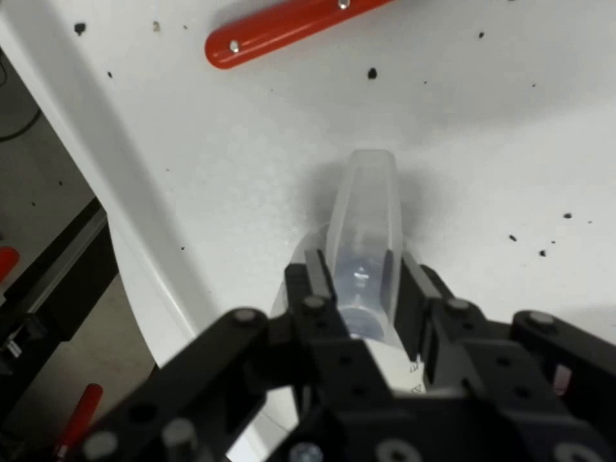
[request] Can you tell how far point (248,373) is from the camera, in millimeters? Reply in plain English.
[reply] The estimated depth of point (248,373) from the camera is 114 mm.
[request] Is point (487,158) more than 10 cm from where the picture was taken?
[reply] yes
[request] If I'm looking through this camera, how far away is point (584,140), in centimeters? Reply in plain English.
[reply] Point (584,140) appears at a camera distance of 23.0 cm.
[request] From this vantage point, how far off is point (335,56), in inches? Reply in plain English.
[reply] Measured from the camera, point (335,56) is 8.7 in away.
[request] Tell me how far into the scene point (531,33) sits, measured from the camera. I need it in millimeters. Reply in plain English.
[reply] Measured from the camera, point (531,33) is 207 mm away.
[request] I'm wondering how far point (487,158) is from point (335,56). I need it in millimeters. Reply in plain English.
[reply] As the crow flies, point (335,56) to point (487,158) is 90 mm.
